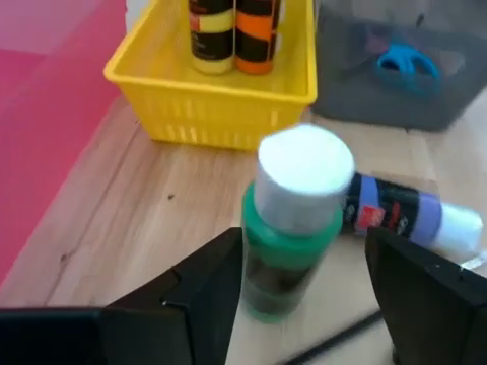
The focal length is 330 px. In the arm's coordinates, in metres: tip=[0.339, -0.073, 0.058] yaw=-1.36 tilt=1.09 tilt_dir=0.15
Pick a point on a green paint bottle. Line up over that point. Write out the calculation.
Green paint bottle: pixel (290, 228)
Spot straight below the gripper: (310, 242)
Offset right in the picture ≈ -0.008 m
Offset up in the picture ≈ -0.004 m
Picture right, in the arm's axes = (cos(yaw), sin(yaw)) = (cos(-1.36), sin(-1.36)) = (0.209, -0.978)
Picture up, in the arm's axes = (-sin(yaw), cos(yaw)) = (0.978, 0.209)
Move = offset right × picture right + offset up × picture up = -0.008 × (0.209, -0.978) + (-0.004) × (0.978, 0.209) = (-0.006, 0.007) m
New position = tip + move = (0.339, -0.073) + (-0.006, 0.007) = (0.333, -0.066) m
Distance to move = √((-0.006)² + 0.007²) = 0.009 m
Already lined up (within 0.02 m)? 0.009 < 0.02, so yes
